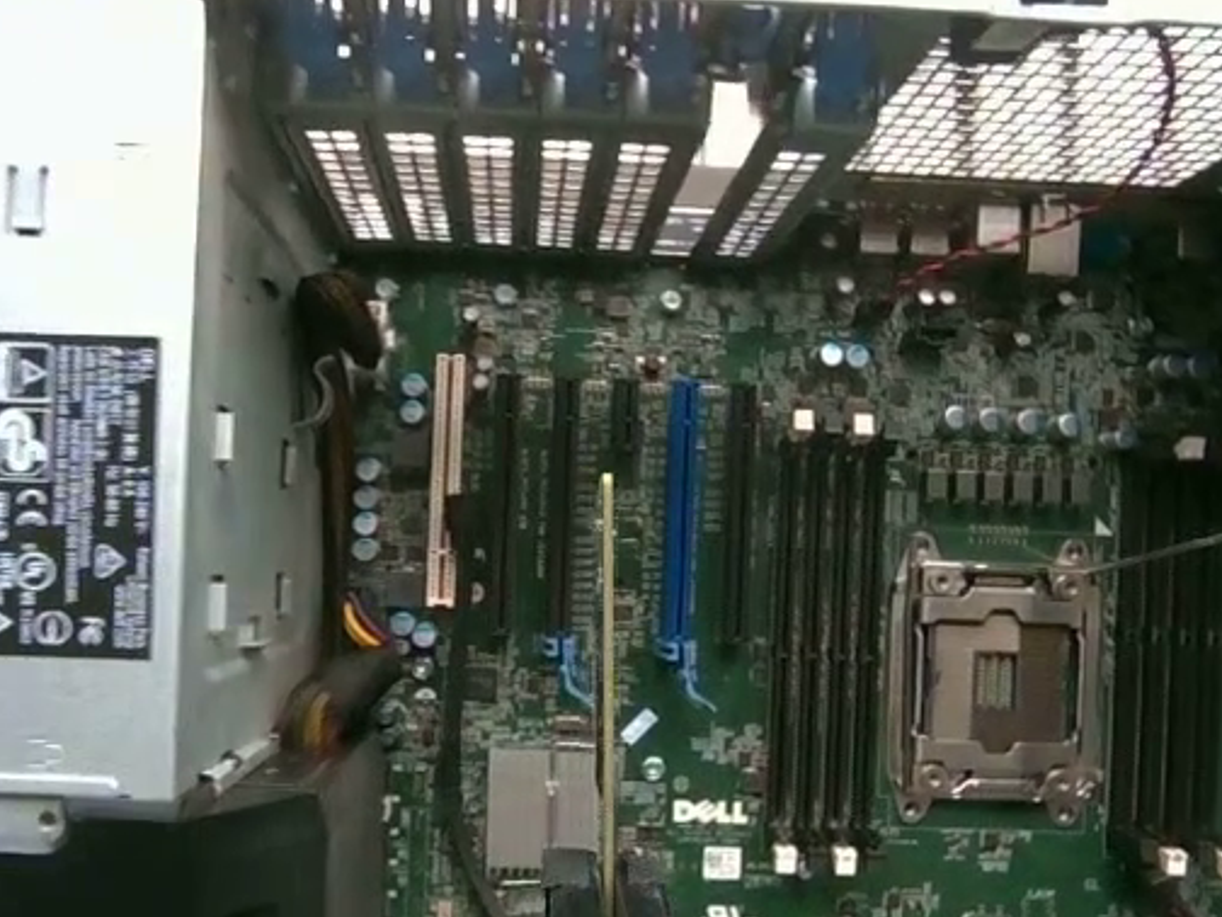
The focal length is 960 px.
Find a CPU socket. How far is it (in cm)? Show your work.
Location: (995, 644)
Edges: (994, 564), (994, 799)
Apparent size = 799 − 564 = 235 px
Physical size ≈ 8.3 cm
Depth = focal length × physical size / apparent size = 960 × 8.3 / 235 = 33.9 cm
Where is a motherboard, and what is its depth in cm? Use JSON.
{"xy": [905, 716], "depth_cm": 33.2}
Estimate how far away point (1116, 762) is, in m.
0.340
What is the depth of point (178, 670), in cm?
19.2
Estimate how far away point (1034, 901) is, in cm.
34.0
